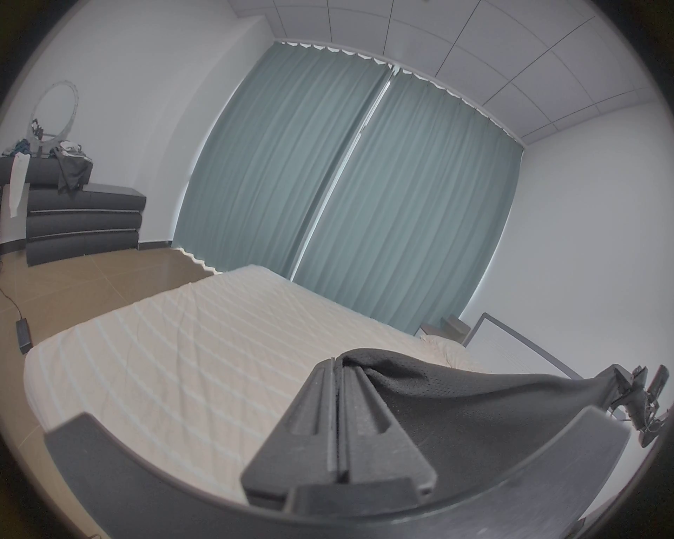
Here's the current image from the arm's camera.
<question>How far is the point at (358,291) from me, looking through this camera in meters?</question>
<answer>1.71 metres</answer>
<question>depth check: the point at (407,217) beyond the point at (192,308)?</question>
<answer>yes</answer>
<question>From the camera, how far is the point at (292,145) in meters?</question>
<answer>1.49 metres</answer>
